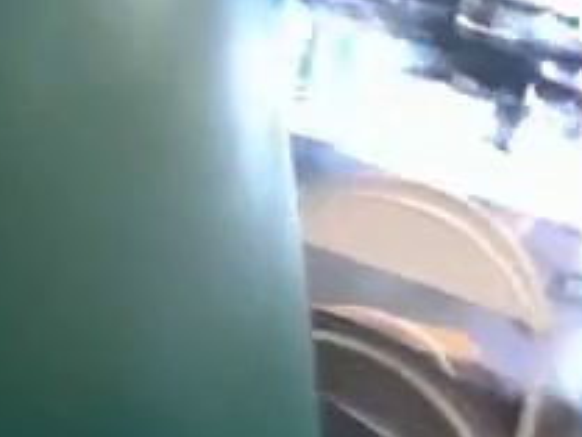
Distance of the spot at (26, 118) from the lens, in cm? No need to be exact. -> Around 5 centimeters
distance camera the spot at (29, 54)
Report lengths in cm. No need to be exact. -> Around 5 centimeters
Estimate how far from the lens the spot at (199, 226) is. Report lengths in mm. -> Around 61 millimeters
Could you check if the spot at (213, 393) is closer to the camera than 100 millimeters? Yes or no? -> Yes
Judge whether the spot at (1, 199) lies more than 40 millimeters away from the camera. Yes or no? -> Yes
